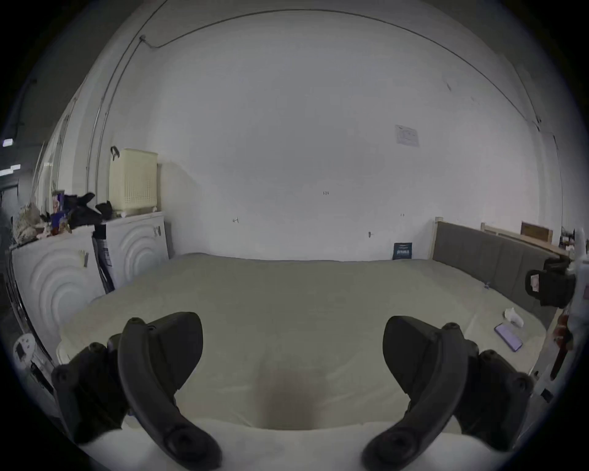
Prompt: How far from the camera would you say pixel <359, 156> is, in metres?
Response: The depth is 1.091 metres.

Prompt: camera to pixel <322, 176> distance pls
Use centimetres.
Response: The depth is 113.4 centimetres.

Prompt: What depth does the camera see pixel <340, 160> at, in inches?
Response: It's about 43.5 inches away.

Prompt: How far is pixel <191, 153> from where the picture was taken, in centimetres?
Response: I'd estimate 112.7 centimetres.

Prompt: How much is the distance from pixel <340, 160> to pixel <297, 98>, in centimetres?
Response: Looks like 58.1 centimetres.

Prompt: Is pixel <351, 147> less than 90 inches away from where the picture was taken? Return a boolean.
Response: true

